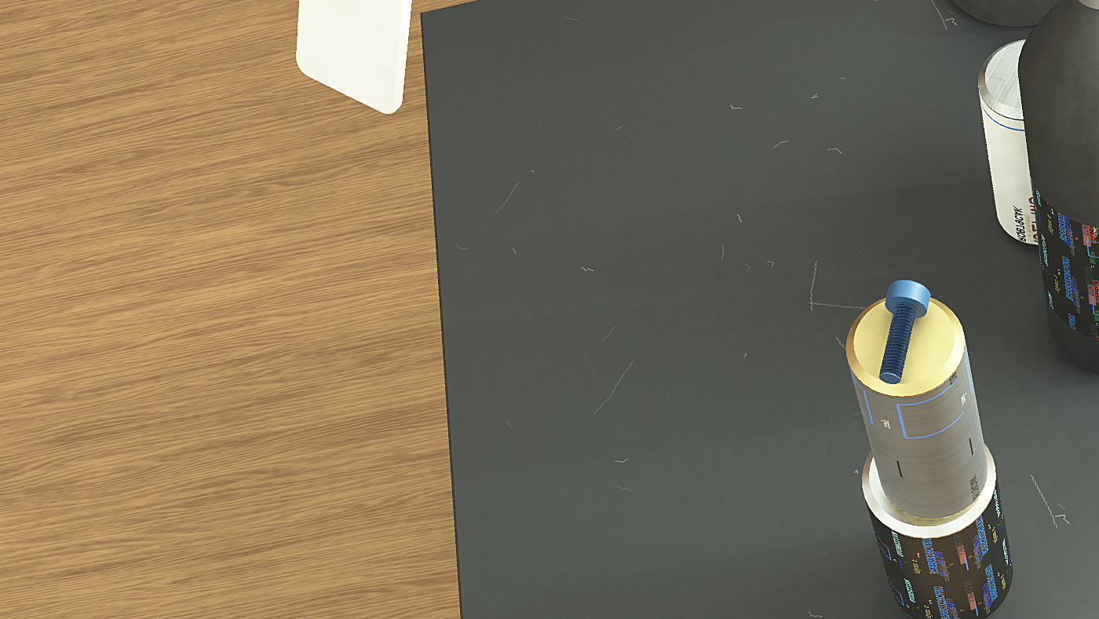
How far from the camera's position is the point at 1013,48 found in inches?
49.93

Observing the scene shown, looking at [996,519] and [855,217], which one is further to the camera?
[855,217]

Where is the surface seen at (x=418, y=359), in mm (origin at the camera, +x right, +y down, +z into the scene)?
(-129, 49, 2312)

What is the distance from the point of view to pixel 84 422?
2369mm

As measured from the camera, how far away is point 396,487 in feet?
7.36

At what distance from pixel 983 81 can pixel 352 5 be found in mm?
343

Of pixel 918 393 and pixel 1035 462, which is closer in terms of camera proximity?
pixel 918 393

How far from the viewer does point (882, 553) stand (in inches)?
47.65

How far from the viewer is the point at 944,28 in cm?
145.2

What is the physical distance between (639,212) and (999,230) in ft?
0.72

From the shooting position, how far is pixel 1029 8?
1.42 metres

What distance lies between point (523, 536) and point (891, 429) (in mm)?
325

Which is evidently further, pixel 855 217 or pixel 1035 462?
pixel 855 217

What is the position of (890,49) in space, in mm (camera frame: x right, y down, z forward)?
(211, -160, 1453)

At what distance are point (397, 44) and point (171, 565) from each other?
3.587 feet

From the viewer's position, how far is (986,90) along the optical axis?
126.0cm

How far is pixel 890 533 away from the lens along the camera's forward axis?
116.6cm
